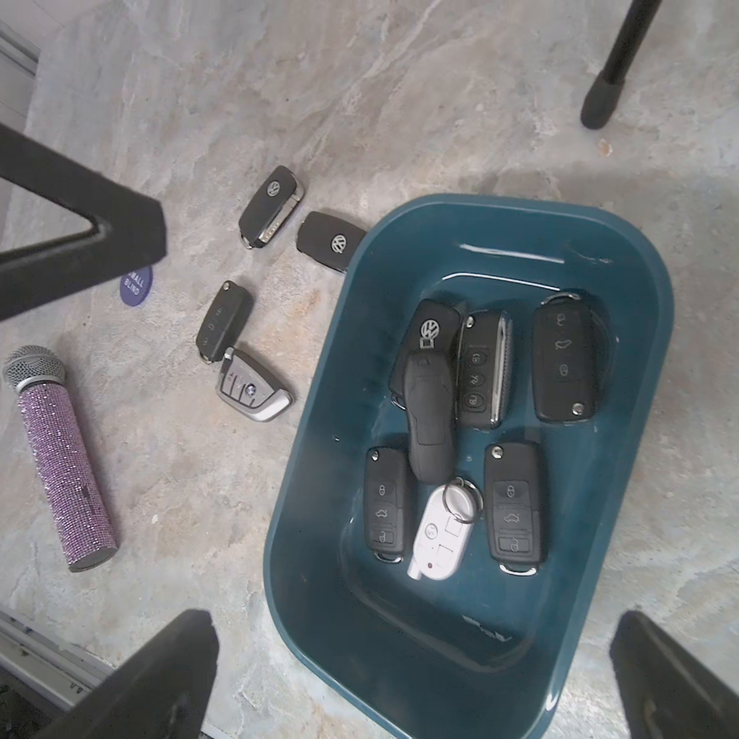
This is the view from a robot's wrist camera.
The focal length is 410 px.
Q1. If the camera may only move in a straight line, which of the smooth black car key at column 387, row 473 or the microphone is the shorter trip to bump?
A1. the smooth black car key

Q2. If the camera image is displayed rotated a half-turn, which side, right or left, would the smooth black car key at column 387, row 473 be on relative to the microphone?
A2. left

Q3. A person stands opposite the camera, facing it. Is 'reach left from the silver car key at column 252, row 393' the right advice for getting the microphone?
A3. no

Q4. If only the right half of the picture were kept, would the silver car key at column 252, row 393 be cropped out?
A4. yes

